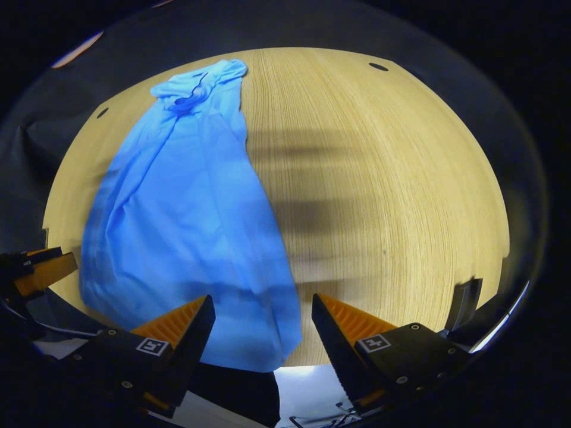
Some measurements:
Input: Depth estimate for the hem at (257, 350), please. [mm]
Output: 132 mm
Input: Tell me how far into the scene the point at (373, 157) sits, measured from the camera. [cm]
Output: 19.3 cm
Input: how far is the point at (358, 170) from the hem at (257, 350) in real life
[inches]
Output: 8.9 in
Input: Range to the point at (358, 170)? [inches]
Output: 7.4 in
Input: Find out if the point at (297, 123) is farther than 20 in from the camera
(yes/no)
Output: no
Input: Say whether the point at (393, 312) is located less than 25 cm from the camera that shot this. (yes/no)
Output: yes
